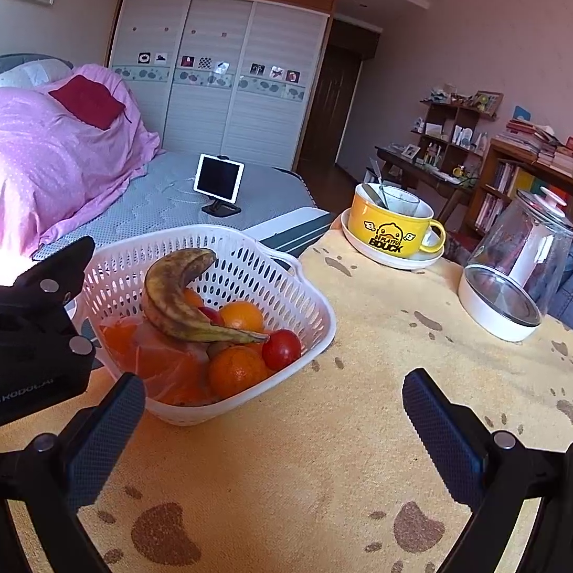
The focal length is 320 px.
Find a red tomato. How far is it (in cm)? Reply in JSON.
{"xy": [283, 348], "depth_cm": 21.8}
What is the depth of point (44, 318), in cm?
8.4
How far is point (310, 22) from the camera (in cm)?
265.4
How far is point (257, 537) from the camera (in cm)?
14.7
